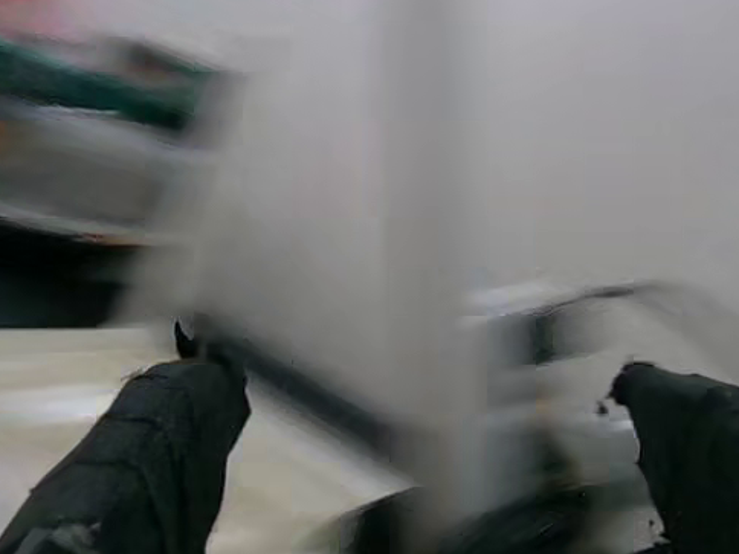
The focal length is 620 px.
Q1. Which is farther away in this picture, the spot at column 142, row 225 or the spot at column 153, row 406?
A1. the spot at column 142, row 225

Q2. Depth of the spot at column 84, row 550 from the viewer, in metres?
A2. roughly 0.062 meters

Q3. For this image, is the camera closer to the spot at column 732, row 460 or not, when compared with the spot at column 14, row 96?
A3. yes

